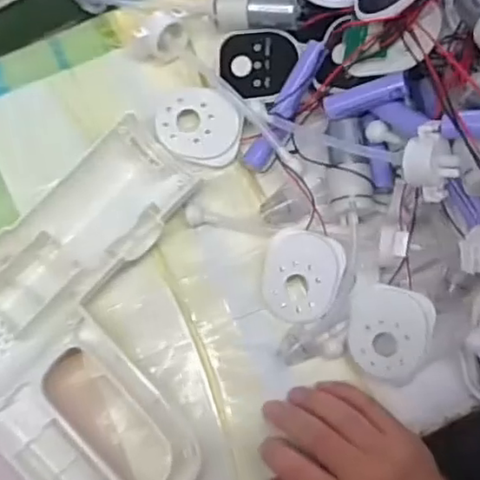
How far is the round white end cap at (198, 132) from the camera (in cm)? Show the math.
Edges: (153, 127), (242, 127)
Real size ≈ 5.7 cm
Size in the image = 242 - 153 = 89 px
Focal length ≈ 620 px
Distance from the camera = focal length × real size / size in the image = 620 × 5.7 / 89 = 39.7 cm
